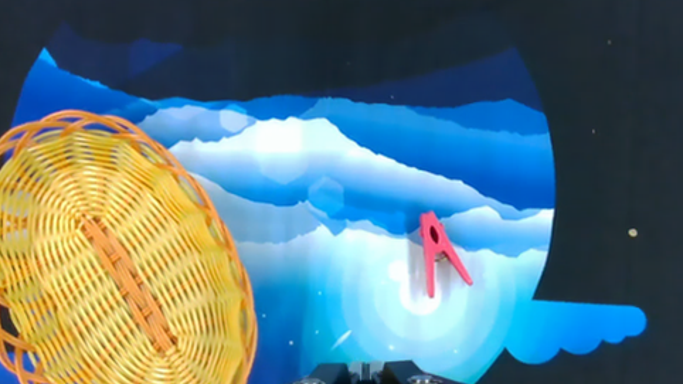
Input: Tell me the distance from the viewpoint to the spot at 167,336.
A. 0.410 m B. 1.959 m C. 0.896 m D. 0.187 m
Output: A
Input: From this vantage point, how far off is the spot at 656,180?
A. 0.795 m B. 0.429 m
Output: B
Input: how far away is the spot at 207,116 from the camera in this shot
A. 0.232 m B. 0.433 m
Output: B
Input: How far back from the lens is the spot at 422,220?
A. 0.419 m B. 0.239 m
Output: A
